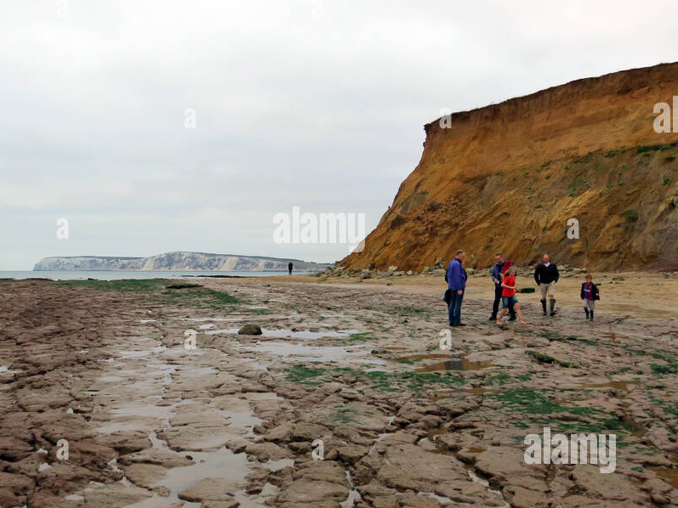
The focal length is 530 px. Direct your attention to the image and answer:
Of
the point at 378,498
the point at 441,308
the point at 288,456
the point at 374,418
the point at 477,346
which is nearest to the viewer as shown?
the point at 378,498

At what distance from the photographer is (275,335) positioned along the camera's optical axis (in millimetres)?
11935

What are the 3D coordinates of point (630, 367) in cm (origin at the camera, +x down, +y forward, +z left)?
(169, 805, -431)

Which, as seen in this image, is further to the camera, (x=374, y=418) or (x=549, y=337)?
(x=549, y=337)

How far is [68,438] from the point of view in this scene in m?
4.93

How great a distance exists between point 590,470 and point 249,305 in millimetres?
16697

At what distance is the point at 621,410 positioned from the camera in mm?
5907

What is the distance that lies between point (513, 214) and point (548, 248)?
5.70 metres

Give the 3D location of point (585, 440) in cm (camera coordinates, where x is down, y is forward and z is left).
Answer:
(172, 496, -226)

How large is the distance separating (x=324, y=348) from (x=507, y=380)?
3.77 metres

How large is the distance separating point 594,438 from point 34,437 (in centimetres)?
526

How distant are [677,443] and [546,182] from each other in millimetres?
36412

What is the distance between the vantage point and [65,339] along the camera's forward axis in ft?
36.6

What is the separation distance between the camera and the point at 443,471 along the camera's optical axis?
14.2 ft

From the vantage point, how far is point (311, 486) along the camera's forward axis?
3.99 metres

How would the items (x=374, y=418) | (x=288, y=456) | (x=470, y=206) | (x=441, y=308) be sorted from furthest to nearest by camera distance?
(x=470, y=206) → (x=441, y=308) → (x=374, y=418) → (x=288, y=456)

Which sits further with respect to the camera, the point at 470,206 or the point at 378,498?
the point at 470,206

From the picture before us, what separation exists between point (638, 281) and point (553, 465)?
2324cm

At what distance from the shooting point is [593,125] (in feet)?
131

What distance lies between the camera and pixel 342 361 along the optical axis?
883 cm

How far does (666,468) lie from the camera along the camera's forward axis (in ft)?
14.2

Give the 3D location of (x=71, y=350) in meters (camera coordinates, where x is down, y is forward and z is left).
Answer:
(1.81, 9.73, 4.99)

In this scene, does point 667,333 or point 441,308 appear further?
point 441,308
